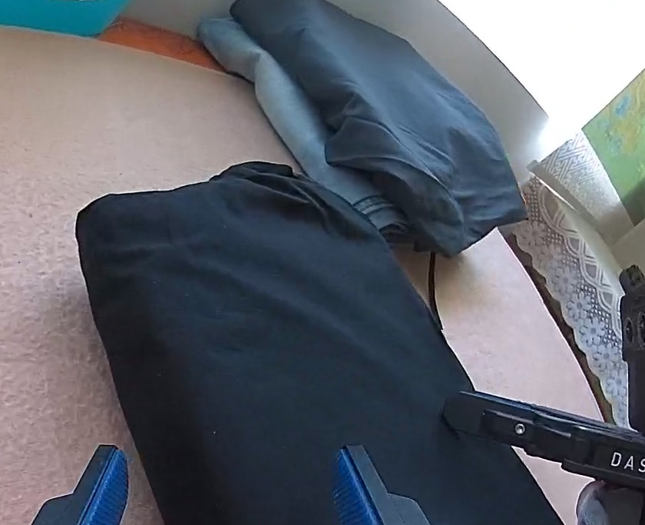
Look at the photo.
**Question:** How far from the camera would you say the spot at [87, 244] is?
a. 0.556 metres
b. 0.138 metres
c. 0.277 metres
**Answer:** b.

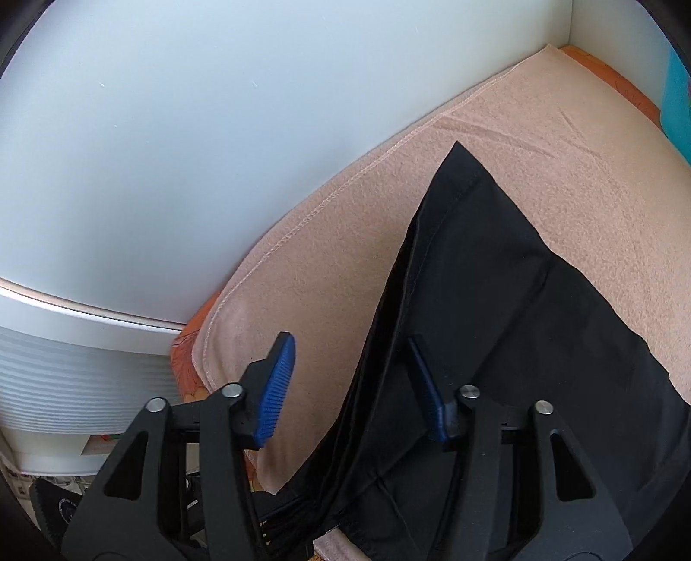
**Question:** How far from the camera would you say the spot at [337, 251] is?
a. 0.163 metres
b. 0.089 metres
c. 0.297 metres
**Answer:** a.

